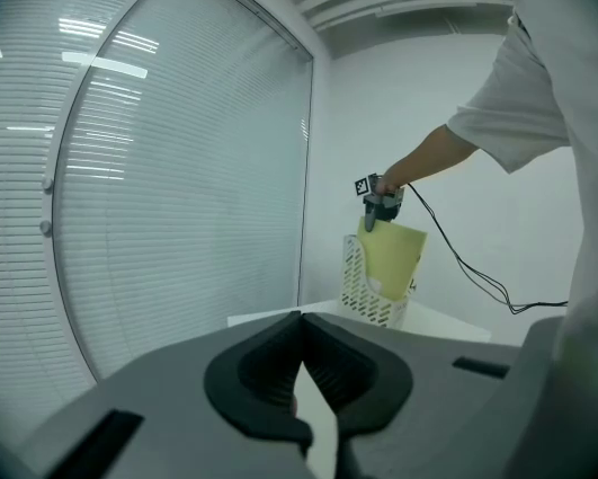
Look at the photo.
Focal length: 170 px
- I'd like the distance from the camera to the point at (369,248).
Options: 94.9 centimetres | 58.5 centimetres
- 58.5 centimetres
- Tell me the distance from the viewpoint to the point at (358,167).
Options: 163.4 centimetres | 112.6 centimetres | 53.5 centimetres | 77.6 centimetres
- 112.6 centimetres
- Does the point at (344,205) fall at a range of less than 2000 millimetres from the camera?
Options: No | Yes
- Yes
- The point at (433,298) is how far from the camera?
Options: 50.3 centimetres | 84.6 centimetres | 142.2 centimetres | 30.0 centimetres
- 84.6 centimetres
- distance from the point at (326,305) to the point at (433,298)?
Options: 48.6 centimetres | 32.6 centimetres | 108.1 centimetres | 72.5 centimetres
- 72.5 centimetres
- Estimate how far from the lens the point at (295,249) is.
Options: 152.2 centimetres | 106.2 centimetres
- 106.2 centimetres
